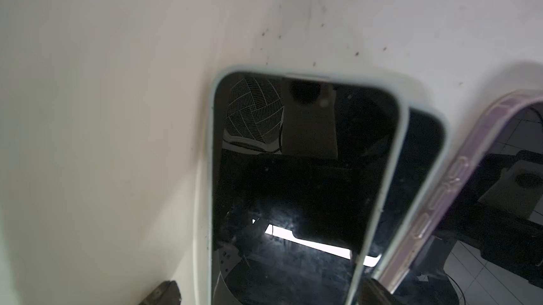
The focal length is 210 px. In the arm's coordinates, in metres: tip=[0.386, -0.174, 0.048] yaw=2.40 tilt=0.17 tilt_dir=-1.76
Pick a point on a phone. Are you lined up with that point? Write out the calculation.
Phone: at (467, 271)
Where the gripper would land: (263, 246)
Offset right in the image: about 0.104 m
Offset up in the image: about -0.004 m
Image right, in the arm's axes = (cos(yaw), sin(yaw)) = (cos(2.40), sin(2.40)) = (-0.737, 0.675)
Image up, in the arm's axes = (-sin(yaw), cos(yaw)) = (-0.675, -0.737)
Move = offset right * image right + offset up * image up = 0.104 * (-0.737, 0.675) + (-0.004) * (-0.675, -0.737) = (-0.074, 0.073) m
Goal = tip + move = (0.386, -0.174) + (-0.074, 0.073) = (0.312, -0.101) m
Distance to move = sqrt((-0.074)^2 + 0.073^2) = 0.104 m
Lined up (within 0.02 m)? 0.104 >= 0.02, so no
